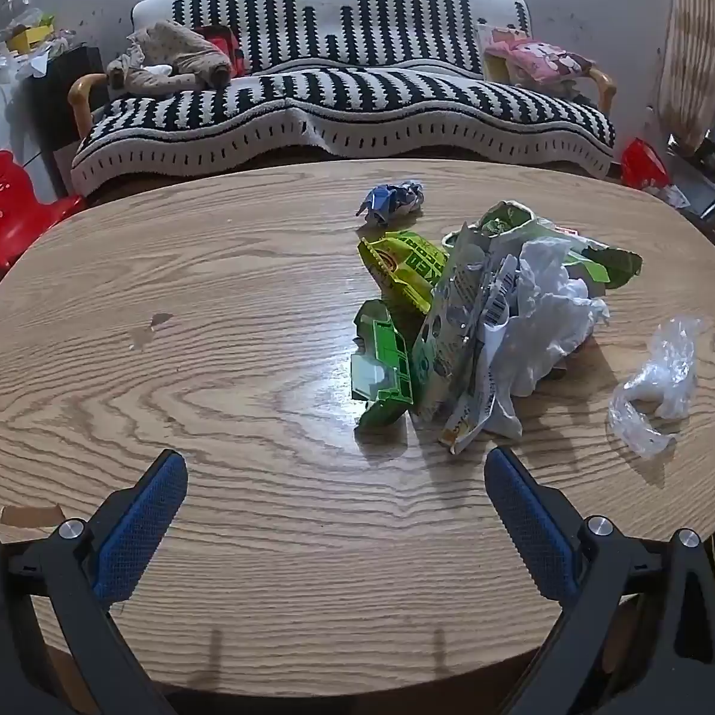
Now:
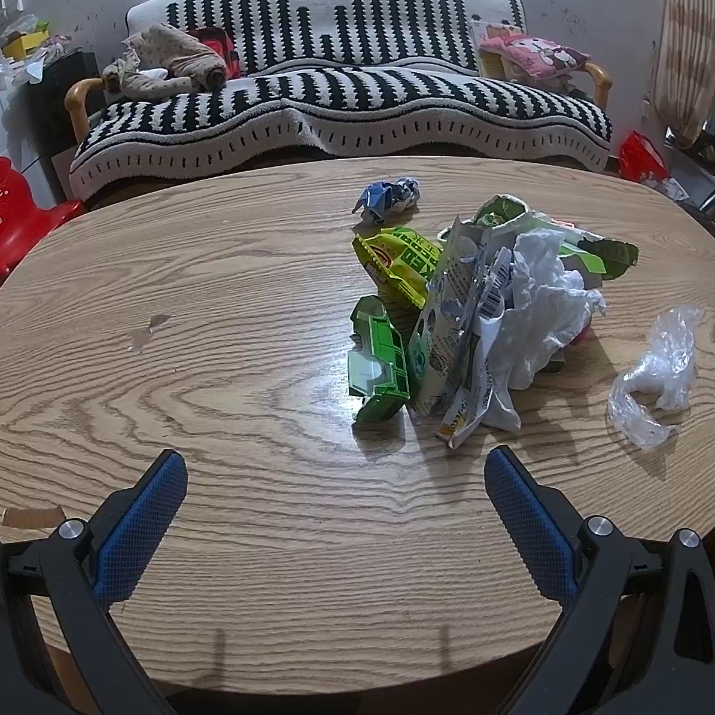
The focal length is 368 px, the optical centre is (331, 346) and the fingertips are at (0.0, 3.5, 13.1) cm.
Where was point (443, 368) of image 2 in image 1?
[447, 374]
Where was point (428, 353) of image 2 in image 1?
[432, 358]
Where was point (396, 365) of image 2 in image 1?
[400, 370]
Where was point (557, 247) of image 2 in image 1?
[563, 255]
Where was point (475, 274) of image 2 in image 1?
[482, 281]
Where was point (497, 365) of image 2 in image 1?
[500, 372]
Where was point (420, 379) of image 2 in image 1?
[423, 384]
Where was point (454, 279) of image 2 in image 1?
[461, 286]
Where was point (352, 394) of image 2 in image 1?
[355, 398]
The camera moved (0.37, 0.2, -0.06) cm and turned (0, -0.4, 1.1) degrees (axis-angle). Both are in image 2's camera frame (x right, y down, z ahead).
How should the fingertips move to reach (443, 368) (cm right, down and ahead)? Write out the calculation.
Same point in image 1: (447, 374)
Lens distortion: small
Without the rotation = (447, 374) rotated by (0, 0.4, -1.1) degrees = (450, 372)
Shift in x = 450 - 443 = 7 px, too small to triangulate
Depth by eye ≈ 18.8 cm
Right of the camera ≈ 5.9 cm
Down from the camera ≈ 1.1 cm
From the fingertips = (right, down, depth) - fingertips = (5.9, 1.1, 18.8) - (0.0, 3.5, 13.1) = (5.9, -2.4, 5.7) cm
Between the fingers? no
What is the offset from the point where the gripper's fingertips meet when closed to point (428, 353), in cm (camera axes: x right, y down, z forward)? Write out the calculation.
Same point in image 1: (432, 358)
Lens distortion: small
Without the rotation = (432, 358) rotated by (0, 0.4, -1.1) degrees = (435, 356)
Shift in x = 435 - 428 = 7 px, too small to triangulate
Depth by eye ≈ 19.5 cm
Right of the camera = (x - centre x) · depth / focal length = (428 - 331) · 19.5 / 368 = 5.1 cm
Down from the camera = (y - centre y) · depth / focal length = (353 - 346) · 19.5 / 368 = 0.4 cm
From the fingertips = (right, down, depth) - fingertips = (5.1, 0.4, 19.5) - (0.0, 3.5, 13.1) = (5.1, -3.1, 6.4) cm
Between the fingers? no
